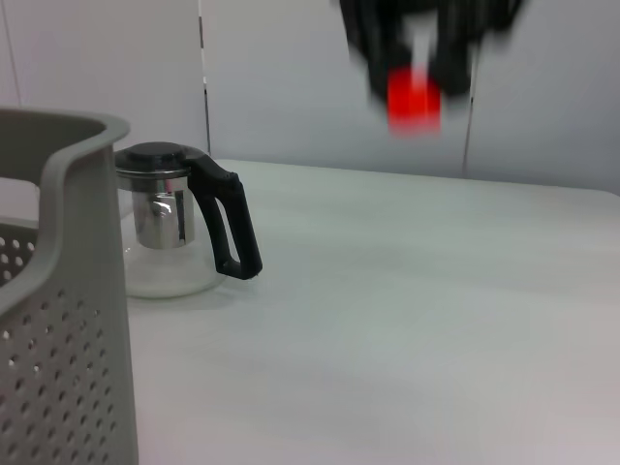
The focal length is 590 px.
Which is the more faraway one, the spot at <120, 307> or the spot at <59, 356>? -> the spot at <120, 307>
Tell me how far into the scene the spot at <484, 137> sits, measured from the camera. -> 81.3 centimetres
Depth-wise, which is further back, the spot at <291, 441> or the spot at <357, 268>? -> the spot at <357, 268>
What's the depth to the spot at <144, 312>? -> 48.9 centimetres
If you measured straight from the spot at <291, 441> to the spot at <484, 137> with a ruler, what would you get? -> 58.7 centimetres
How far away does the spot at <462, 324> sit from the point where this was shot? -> 47.5 centimetres
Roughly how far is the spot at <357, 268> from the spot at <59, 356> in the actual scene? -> 36.4 centimetres
